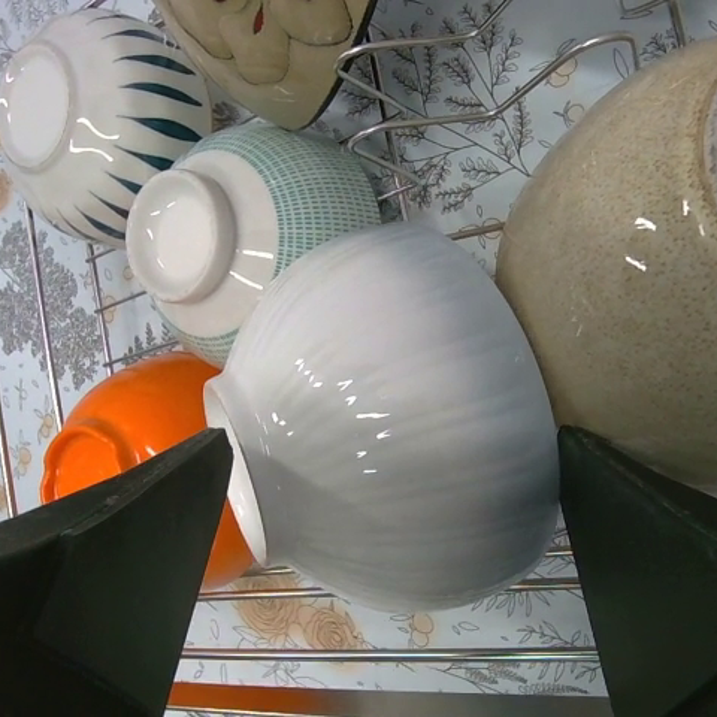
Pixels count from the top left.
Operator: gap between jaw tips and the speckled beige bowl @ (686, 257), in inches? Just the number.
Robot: 3.1
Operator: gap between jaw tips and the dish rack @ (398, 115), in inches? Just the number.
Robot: 6.9
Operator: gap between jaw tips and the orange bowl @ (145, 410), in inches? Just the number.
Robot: 5.5
